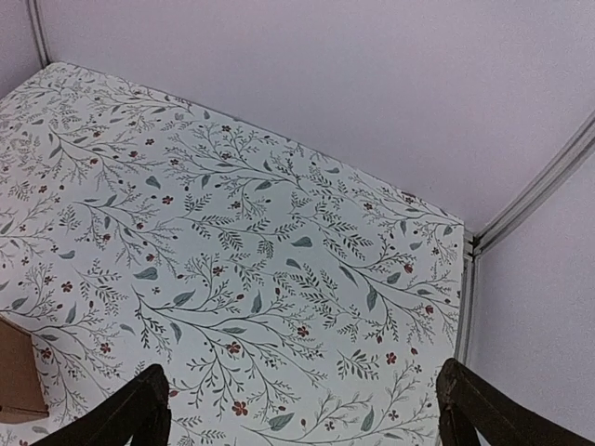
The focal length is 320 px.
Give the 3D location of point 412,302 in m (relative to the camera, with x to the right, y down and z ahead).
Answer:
(0.170, 0.122, 0.446)

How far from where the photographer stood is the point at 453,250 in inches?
20.53

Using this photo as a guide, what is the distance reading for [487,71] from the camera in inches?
14.13

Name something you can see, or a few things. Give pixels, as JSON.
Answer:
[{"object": "box", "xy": [14, 373]}]

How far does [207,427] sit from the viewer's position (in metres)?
0.30

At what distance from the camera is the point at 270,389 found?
340 mm

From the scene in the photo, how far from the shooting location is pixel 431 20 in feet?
1.12

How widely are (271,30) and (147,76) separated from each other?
0.33m

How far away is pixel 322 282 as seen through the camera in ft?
1.43

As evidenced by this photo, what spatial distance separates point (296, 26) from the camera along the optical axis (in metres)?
0.42

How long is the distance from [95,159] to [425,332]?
23.98 inches

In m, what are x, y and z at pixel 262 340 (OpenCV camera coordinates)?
(-0.045, 0.148, 0.373)

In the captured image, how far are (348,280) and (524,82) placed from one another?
392 millimetres

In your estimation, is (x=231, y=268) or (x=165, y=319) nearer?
(x=165, y=319)

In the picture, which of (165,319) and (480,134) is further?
(480,134)

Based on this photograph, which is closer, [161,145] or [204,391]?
[204,391]

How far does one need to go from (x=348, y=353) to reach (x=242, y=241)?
21.3cm

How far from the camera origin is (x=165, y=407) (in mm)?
89
